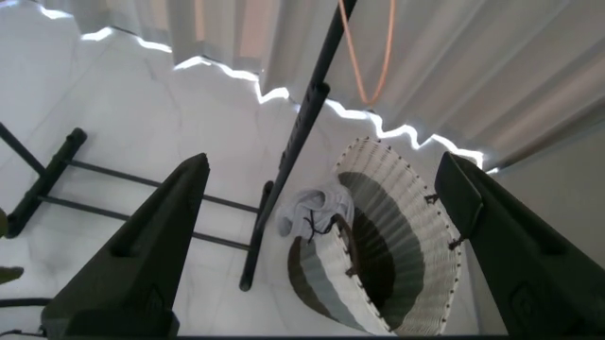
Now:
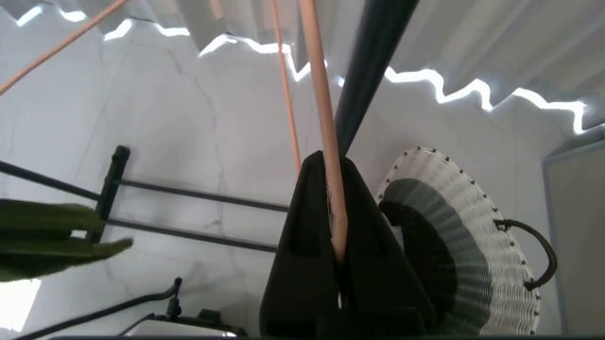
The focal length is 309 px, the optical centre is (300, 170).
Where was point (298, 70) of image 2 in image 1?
[263, 94]
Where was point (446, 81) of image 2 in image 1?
[384, 121]
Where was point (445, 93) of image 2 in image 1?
[383, 130]
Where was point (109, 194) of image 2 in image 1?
[54, 172]
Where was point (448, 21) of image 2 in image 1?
[387, 68]
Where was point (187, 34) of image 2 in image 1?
[165, 49]
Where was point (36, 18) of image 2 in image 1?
[9, 7]
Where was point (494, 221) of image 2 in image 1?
[425, 197]
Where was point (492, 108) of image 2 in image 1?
[419, 147]
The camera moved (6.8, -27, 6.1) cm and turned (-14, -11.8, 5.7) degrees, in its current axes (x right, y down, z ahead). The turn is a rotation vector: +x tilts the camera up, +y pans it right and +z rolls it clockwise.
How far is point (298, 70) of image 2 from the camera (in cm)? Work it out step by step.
Match in image 1: (263, 94)
Lens distortion: small
With the camera's turn undone = (263, 94) rotated by (14, 11.8, -5.7) degrees = (315, 9)
Shift in y = 9 - 70 = -61 px
Pixels from centre = 9 - 170 = -161 px
Depth = (focal length * move down - pixels from centre * move ahead) / shift = (309 * (-27) - (-161) * 6.1) / (-61) = (-8343 - (-982.1)) / (-61) = -7360.9 / (-61) = 120.7 cm
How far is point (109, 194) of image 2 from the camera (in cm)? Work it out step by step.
Match in image 1: (54, 172)
Lens distortion: small
With the camera's turn undone = (54, 172) rotated by (14, 11.8, -5.7) degrees = (139, 119)
Shift in y = 119 - 194 = -75 px
Pixels from centre = 119 - 170 = -51 px
Depth = (focal length * move down - pixels from centre * move ahead) / shift = (309 * (-27) - (-51) * 6.1) / (-75) = (-8343 - (-311.1)) / (-75) = -8031.9 / (-75) = 107.1 cm
